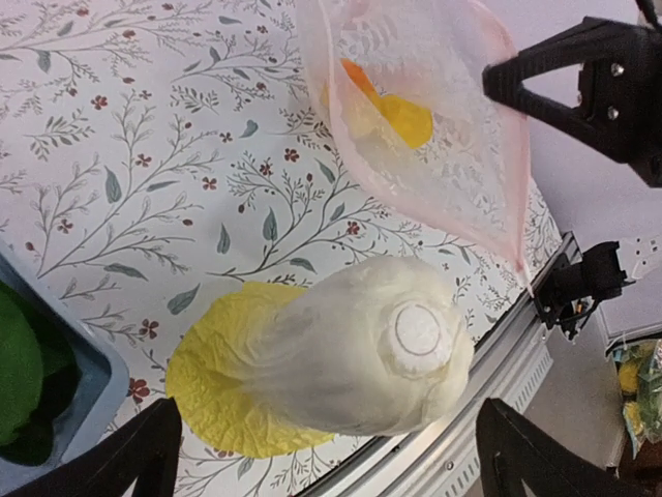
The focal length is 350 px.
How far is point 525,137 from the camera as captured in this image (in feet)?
0.50

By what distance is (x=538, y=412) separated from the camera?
411mm

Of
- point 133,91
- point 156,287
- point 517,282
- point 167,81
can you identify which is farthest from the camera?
point 517,282

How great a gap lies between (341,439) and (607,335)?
2.447 feet

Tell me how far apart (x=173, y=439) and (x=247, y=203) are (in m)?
0.24

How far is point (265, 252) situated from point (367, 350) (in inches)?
8.05

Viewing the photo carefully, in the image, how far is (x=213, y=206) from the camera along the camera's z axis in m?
0.29

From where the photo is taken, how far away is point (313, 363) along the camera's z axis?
0.11 meters

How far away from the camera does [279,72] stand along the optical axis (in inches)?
15.05

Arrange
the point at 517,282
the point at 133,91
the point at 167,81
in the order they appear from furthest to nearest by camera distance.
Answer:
1. the point at 517,282
2. the point at 167,81
3. the point at 133,91

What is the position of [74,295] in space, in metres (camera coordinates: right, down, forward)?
(-0.182, 0.037, 0.208)

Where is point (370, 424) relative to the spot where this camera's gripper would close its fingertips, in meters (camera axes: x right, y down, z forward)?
(0.014, 0.007, 0.011)

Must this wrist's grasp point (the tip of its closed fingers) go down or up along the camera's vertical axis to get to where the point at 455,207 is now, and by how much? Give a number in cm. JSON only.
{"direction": "up", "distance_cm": 7.2}

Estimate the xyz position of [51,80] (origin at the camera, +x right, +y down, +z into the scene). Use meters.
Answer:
(-0.263, -0.156, 0.240)

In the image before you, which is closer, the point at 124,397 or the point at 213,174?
the point at 124,397

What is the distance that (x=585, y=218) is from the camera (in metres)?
0.63

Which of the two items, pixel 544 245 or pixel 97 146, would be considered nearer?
pixel 97 146

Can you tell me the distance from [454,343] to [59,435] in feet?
0.81

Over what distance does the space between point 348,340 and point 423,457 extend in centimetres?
28.0

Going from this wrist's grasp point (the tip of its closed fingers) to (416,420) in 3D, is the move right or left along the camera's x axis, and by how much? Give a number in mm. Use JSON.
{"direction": "right", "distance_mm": 30}

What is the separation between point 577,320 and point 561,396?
0.16 metres

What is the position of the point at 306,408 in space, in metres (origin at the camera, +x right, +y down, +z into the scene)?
(-0.007, 0.058, 0.115)

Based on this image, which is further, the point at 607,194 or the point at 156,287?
the point at 607,194

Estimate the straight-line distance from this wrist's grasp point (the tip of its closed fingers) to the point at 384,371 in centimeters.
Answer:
2.4

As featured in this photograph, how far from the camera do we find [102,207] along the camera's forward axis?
0.24 m

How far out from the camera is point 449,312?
4.91 inches

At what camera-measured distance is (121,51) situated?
287mm
